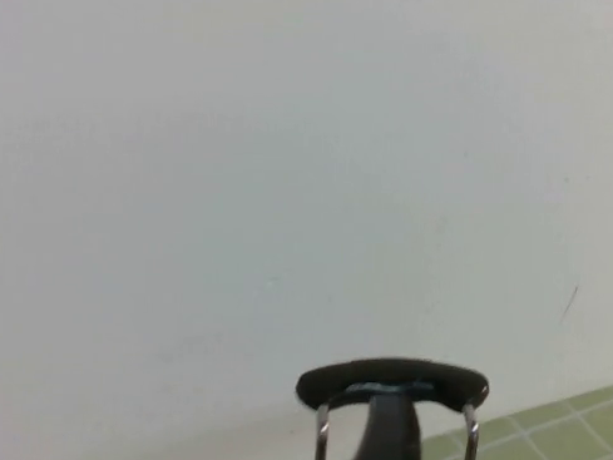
How far from the camera would you say pixel column 565, row 347 is in centimetres? No need to be exact. Just the number.
Answer:
57
Which of pixel column 19, row 386 and pixel column 606, row 119 is the camera farther from?
Answer:
pixel column 606, row 119
Give me the direct distance from pixel column 19, row 386 to pixel column 470, row 64. Measure in centimetres. No need to be exact. Just the number.
Answer:
30
From where this photo was taken, how far away is pixel column 169, row 424 in centimetres? No need to be exact. Just the number.
Answer:
46
Pixel column 169, row 424 and pixel column 581, row 163: distance in centimetres? No need to be exact. Just the number.
Answer:
31
Which has the larger depth value, pixel column 581, row 163 or pixel column 470, row 64?
Answer:
pixel column 581, row 163
Estimate the distance from the camera to pixel column 84, row 394. Measure in centimetres. No need to be exact. Just the number.
Answer:
43
Measure the straight-line distance from pixel column 565, row 347 to pixel column 606, row 119. Measure in centimetres. No need to be exact. Just the number.
Answer:
18
